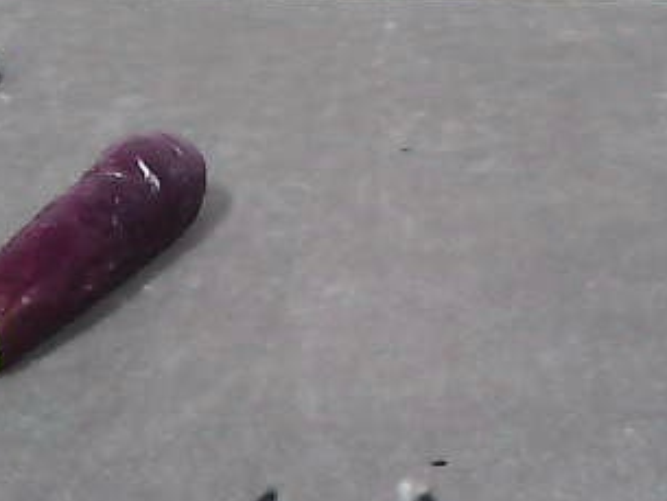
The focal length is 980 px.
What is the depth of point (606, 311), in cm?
38.8
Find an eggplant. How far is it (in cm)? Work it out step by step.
Position in the image: (125, 211)
Opposite edges: (18, 233), (86, 308)
Size in the image = sqrt((86 - 18)^2 + (308 - 233)^2) = 101 px
Actual size ≈ 3.6 cm
Depth = focal length * actual size / size in the image = 980 * 3.6 / 101 = 34.9 cm
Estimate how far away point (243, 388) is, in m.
0.341
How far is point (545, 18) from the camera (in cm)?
70.9
